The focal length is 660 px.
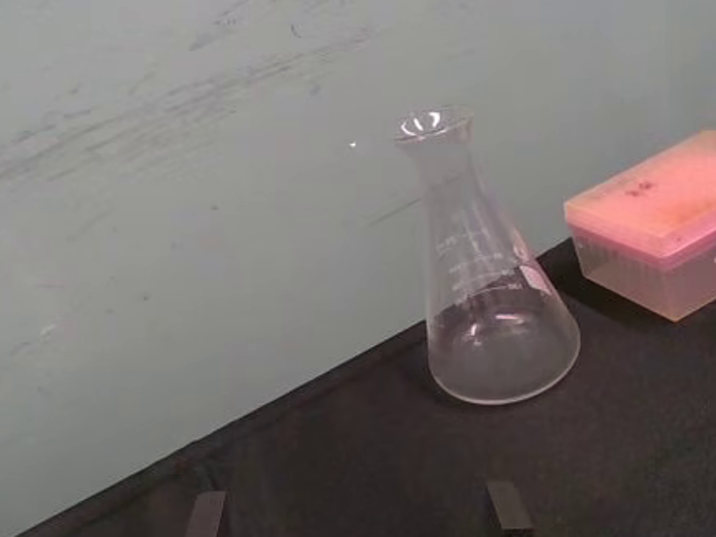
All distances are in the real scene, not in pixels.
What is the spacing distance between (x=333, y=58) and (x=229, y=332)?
10.90 inches

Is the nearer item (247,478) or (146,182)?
(247,478)

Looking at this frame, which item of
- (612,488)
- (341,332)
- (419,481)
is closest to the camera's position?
(612,488)

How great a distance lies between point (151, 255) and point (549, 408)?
1.301 feet

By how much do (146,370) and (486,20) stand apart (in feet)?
1.530

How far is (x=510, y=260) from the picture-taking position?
1.076 ft

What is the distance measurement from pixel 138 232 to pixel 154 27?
0.176 meters

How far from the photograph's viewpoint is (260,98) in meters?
0.580

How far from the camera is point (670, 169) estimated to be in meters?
0.381

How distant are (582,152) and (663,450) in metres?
0.488

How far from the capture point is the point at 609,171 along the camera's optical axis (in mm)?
720

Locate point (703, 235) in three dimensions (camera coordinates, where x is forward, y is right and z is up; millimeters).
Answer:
(323, 168, 16)

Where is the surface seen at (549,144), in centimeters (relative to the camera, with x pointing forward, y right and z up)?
(68.7, 19.9, 12.9)

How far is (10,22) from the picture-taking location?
502 millimetres

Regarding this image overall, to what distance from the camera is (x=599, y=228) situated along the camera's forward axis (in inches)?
14.33

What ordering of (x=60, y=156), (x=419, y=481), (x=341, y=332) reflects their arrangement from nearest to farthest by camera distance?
(x=419, y=481) < (x=60, y=156) < (x=341, y=332)

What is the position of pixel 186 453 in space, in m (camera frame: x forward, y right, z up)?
(0.417, -0.110, -0.119)

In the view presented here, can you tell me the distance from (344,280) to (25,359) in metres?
0.306

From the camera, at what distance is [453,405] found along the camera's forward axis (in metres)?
0.354

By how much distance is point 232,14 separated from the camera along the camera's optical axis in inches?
21.77

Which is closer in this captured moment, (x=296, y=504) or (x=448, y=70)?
(x=296, y=504)

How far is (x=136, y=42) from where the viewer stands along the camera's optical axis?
1.755 ft

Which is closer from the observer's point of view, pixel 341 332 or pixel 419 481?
pixel 419 481
